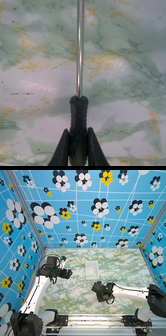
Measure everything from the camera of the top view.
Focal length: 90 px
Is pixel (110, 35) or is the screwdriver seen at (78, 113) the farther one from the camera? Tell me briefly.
Pixel (110, 35) is farther.
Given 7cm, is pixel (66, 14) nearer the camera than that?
no
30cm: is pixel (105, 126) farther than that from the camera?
no
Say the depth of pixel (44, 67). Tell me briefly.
Around 10.4cm.
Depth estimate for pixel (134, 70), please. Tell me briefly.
Approximately 11.4cm.
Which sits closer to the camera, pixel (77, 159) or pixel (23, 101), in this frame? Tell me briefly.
Pixel (77, 159) is closest.
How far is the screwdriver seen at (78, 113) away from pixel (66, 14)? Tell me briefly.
They're about 9.0cm apart.
